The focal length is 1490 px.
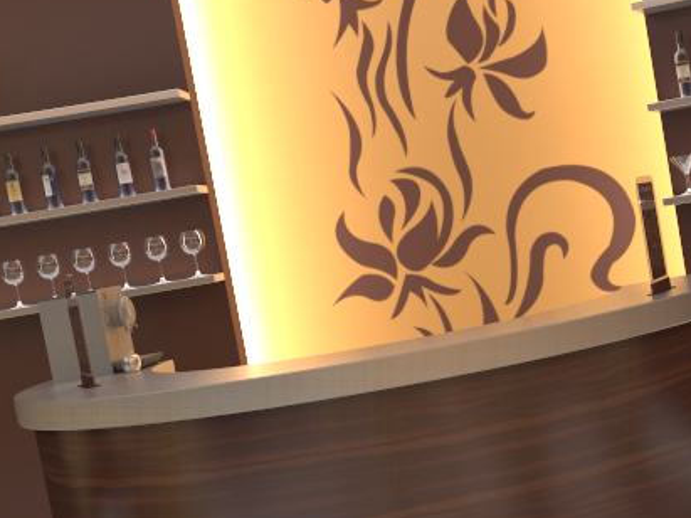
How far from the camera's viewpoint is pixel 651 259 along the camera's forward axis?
516cm

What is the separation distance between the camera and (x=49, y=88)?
24.2 ft

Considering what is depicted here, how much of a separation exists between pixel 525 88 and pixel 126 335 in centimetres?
257

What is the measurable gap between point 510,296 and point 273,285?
1286 millimetres

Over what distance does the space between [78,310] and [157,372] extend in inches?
15.4

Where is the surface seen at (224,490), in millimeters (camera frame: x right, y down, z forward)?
(-381, 735, 4788)

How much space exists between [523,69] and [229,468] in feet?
11.7

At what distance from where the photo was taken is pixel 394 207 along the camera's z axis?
311 inches

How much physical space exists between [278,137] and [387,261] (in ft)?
2.87

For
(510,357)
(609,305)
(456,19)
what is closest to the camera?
(510,357)

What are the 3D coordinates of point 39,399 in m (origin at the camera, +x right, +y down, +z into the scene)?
(-1.06, 0.50, 5.40)

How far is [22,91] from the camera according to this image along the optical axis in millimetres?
7367

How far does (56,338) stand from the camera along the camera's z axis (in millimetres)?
6110

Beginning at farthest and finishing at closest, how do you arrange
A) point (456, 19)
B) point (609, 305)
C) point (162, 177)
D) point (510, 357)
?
point (456, 19), point (162, 177), point (609, 305), point (510, 357)

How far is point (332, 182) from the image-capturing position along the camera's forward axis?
26.2 ft

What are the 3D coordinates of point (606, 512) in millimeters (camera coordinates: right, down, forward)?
(842, 822, 4755)

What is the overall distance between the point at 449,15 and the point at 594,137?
3.19 feet

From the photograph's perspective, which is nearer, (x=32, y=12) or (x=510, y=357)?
(x=510, y=357)

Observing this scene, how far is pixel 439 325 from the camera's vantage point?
7872mm

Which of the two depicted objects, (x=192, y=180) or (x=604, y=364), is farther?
(x=192, y=180)

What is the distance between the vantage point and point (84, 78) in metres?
7.36

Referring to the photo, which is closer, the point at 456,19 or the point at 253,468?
the point at 253,468

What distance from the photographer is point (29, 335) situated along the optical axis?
737cm
